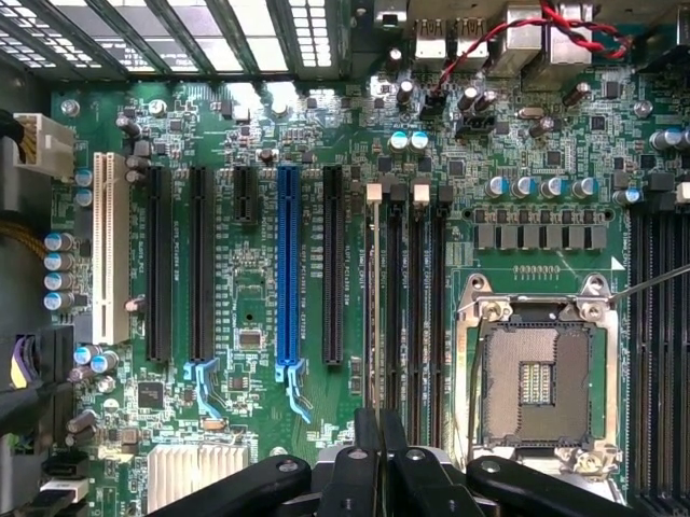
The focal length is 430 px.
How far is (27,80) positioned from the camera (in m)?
0.193

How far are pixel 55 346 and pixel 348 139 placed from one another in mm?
164

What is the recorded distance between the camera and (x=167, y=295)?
0.199 meters

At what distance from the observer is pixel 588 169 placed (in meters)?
0.198

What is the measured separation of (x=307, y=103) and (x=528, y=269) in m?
0.130

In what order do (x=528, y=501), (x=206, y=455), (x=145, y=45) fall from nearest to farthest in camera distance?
(x=528, y=501)
(x=145, y=45)
(x=206, y=455)

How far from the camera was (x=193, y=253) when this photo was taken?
197 millimetres

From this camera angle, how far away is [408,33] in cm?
18.8

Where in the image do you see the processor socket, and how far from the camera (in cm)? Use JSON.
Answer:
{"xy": [536, 381], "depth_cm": 19.8}

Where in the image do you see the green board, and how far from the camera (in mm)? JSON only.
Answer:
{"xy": [248, 312], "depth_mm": 201}

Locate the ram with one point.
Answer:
[374,312]

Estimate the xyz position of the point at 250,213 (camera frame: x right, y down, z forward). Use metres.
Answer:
(-0.043, -0.023, 0.193)

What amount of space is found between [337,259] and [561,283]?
0.346ft

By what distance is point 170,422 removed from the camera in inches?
7.93

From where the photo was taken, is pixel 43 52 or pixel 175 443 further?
pixel 175 443

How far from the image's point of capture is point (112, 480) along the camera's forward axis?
7.94 inches

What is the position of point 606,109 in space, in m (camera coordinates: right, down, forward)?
(0.124, -0.073, 0.198)

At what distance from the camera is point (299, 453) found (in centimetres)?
20.1

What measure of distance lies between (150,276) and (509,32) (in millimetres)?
186

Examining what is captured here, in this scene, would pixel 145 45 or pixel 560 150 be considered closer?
pixel 145 45
